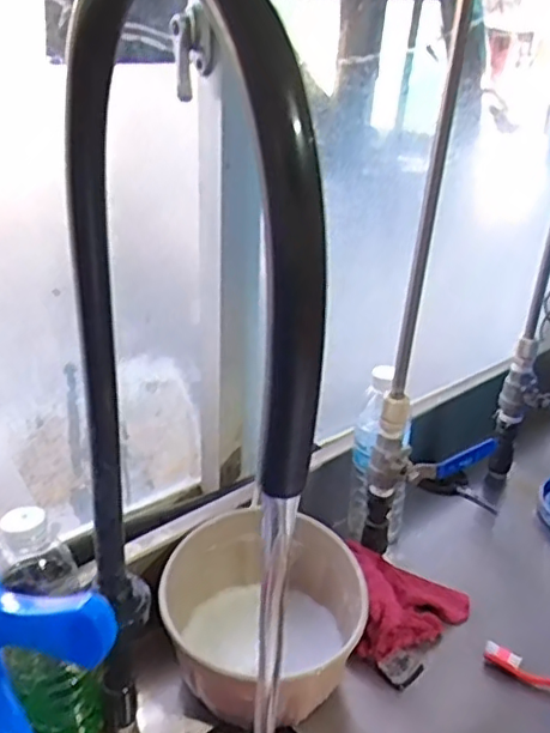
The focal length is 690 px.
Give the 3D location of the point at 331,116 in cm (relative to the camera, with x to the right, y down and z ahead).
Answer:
(6.0, -26.7, 74.1)

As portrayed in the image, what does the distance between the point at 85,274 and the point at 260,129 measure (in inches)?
7.83

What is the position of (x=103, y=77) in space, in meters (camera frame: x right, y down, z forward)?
(-0.080, -0.135, 0.325)

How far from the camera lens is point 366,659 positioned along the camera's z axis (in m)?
0.635

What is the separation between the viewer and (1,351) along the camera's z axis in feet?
2.015

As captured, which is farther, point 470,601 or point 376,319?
point 376,319

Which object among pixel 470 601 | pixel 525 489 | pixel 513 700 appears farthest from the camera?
pixel 525 489

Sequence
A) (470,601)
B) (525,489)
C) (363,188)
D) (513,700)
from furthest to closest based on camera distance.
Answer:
1. (525,489)
2. (363,188)
3. (470,601)
4. (513,700)

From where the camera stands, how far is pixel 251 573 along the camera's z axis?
67.0 cm

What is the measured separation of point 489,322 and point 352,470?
1.527 ft

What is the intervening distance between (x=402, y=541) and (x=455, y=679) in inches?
6.95

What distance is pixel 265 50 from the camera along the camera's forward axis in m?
0.216

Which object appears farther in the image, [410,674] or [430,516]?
[430,516]

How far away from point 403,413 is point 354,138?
0.987 feet

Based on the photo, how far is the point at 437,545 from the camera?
784 millimetres

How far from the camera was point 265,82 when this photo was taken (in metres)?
0.214

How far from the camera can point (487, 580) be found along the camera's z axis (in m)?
0.743

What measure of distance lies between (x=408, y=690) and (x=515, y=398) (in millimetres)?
375

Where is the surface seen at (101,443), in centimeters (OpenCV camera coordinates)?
(-10.8, 4.8, 43.6)

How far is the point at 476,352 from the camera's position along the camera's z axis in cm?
116.9

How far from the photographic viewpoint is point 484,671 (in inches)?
25.05

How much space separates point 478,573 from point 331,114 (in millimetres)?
520

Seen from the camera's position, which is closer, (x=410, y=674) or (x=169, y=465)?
(x=410, y=674)
